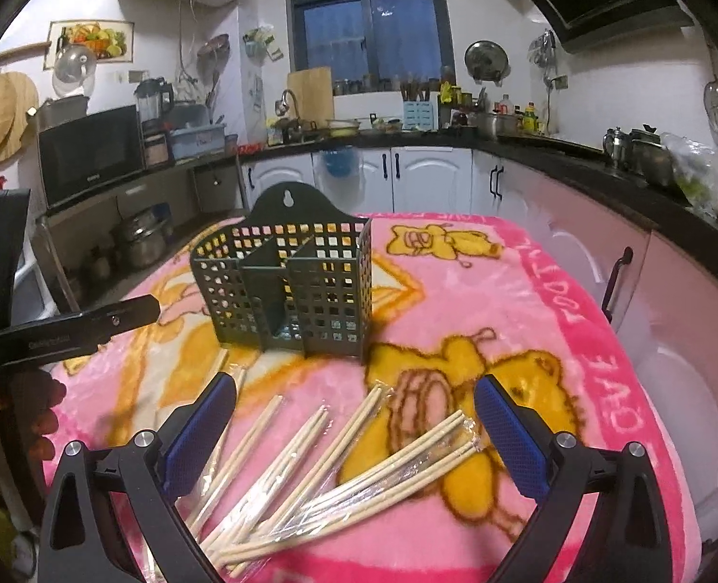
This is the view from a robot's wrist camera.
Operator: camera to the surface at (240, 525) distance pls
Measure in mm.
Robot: It's about 136 mm away.
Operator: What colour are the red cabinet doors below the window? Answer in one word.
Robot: White
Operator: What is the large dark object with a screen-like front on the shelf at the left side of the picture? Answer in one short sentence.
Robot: It looks like a black microwave oven.
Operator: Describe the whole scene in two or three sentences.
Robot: A kitchen has a table covered with a pink cloth printed with yellow cartoon animals. On it are a dark plastic basket with holes and several pairs of wooden chopsticks in clear wrappers, with gripper jaws in the foreground. Cabinets, a dark countertop and various kitchen items line the walls behind.
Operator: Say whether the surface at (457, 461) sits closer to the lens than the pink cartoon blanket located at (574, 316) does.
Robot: Yep.
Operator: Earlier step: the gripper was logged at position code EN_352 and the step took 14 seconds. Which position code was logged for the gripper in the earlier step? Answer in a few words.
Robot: Position code EN_352
